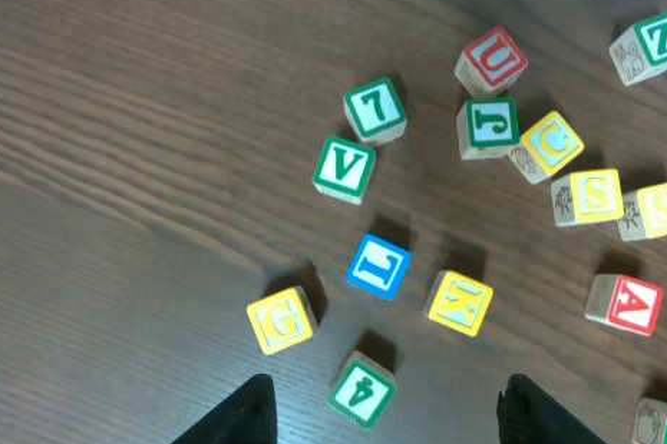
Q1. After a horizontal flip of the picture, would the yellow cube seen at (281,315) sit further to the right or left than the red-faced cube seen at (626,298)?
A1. right

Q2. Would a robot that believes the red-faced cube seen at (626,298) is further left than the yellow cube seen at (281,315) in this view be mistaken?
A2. yes

